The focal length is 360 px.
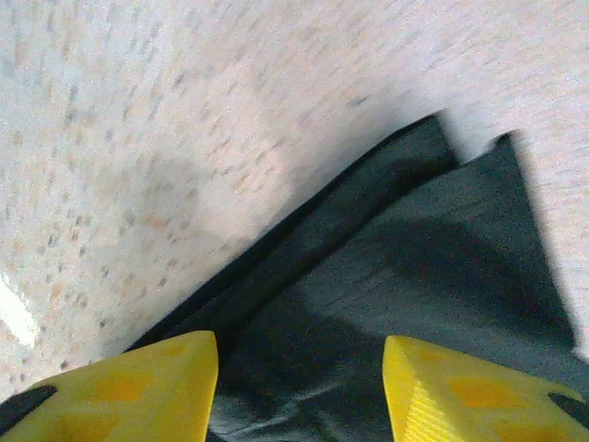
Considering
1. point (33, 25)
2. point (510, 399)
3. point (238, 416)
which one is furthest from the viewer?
point (238, 416)

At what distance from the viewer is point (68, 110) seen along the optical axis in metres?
0.114

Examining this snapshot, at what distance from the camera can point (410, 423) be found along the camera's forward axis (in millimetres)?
73

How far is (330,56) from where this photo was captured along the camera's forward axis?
0.143m

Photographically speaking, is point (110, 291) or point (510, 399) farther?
point (110, 291)

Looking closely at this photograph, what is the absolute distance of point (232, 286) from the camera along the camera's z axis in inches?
5.37

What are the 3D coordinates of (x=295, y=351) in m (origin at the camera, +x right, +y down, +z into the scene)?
(0.000, 0.051, 0.142)

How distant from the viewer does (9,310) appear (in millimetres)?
113

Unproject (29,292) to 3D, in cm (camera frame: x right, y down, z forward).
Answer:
(-8.5, 2.3, 11.4)

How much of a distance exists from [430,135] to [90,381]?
0.458 ft

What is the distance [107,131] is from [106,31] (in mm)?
32

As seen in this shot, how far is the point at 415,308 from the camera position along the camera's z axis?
14.6 centimetres

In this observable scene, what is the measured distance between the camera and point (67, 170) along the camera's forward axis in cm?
11.5

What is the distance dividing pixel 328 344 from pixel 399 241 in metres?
0.050

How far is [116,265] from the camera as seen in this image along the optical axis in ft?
0.403

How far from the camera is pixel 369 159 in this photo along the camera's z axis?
0.144m

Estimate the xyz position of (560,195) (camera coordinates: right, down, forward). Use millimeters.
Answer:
(146, -14, 196)

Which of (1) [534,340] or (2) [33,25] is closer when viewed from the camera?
(2) [33,25]

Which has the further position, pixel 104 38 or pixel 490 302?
pixel 490 302

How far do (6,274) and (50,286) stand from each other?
0.041 feet

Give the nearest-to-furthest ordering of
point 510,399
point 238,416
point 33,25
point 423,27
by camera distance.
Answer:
point 510,399 < point 33,25 < point 238,416 < point 423,27

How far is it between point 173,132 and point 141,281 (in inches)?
2.09

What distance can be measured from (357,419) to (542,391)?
103 millimetres
